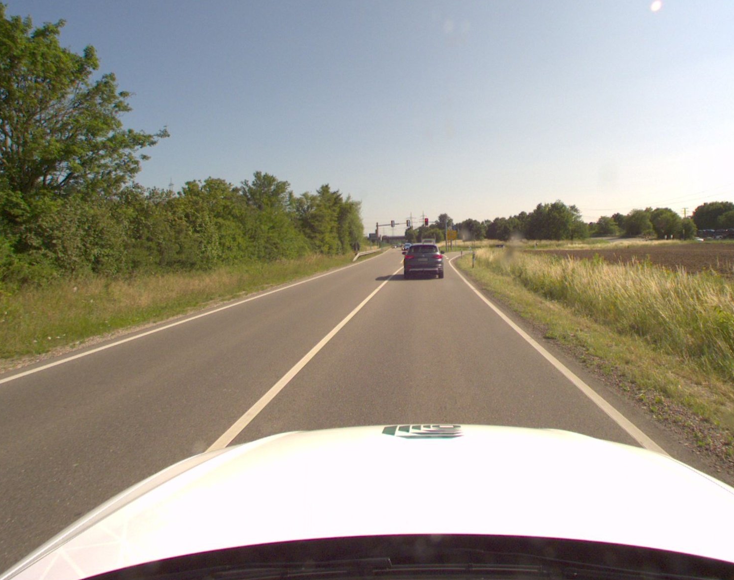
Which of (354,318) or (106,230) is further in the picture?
(106,230)

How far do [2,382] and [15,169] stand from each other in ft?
31.9

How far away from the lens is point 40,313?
1061 cm

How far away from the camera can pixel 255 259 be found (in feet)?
87.0

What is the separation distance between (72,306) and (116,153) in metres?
5.42

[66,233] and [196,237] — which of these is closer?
[66,233]

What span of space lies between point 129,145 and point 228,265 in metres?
8.71

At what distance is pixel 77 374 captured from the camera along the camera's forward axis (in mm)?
6414

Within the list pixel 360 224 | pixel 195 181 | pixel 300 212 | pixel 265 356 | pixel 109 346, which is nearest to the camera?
pixel 265 356

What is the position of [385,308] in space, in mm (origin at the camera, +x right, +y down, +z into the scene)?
(494, 418, 11513)

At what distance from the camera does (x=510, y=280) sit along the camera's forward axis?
19507mm

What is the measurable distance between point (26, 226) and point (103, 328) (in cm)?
478

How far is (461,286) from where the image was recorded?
16.9m

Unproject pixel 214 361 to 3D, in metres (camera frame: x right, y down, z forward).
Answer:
(-2.00, 0.92, 6.80)

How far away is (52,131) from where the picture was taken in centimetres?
1276

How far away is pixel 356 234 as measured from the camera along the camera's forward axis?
229ft

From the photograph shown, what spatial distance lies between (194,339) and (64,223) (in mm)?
6625

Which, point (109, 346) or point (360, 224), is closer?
point (109, 346)

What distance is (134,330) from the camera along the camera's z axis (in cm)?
981

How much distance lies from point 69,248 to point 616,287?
42.5 ft

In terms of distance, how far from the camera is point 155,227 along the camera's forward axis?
18172 millimetres

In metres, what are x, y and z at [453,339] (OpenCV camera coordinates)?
(1.44, 0.77, 7.79)

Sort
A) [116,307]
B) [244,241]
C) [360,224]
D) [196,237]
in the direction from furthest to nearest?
[360,224], [244,241], [196,237], [116,307]
